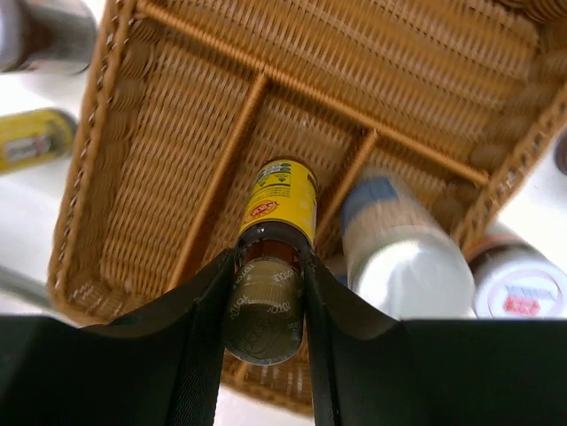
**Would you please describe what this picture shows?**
A dark gripper holds a brown bottle with a yellow label over a divided wicker basket, with other containers in and around it on a white surface.

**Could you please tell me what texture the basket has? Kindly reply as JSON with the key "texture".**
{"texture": "woven"}

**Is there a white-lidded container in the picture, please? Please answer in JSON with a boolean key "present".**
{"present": true}

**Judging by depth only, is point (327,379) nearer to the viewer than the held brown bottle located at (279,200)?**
yes

